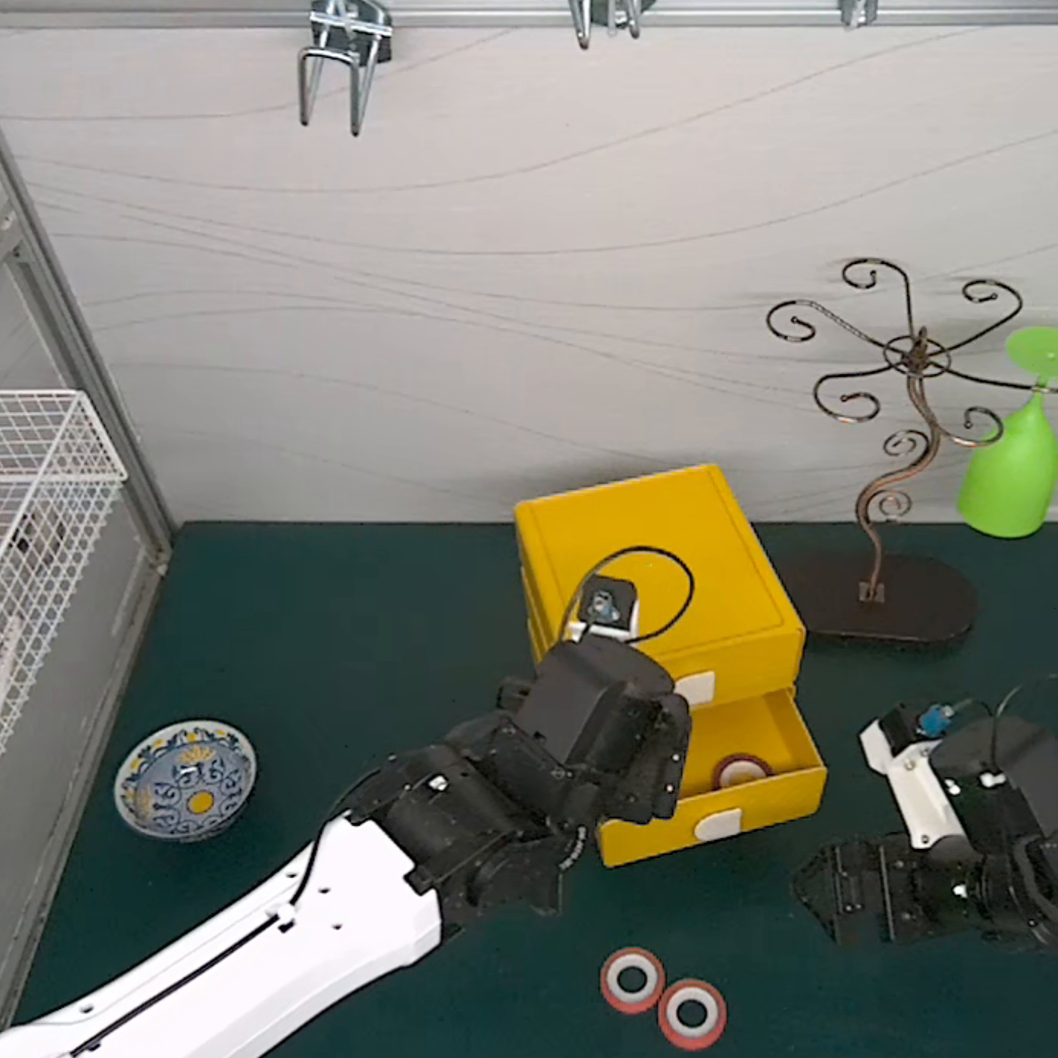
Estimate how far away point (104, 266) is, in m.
1.015
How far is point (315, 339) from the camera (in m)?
1.091
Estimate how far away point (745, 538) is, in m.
0.927
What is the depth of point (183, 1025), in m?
0.446
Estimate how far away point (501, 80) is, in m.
0.893
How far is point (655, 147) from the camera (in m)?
0.942
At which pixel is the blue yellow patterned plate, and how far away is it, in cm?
(185, 782), 101.6 cm
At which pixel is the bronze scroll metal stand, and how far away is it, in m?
(866, 593), 1.154 m
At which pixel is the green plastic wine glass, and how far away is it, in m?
(1006, 483), 0.975 m
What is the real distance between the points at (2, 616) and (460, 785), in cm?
33.7
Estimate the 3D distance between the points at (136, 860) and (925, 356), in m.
0.795
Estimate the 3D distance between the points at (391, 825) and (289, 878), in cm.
5.4
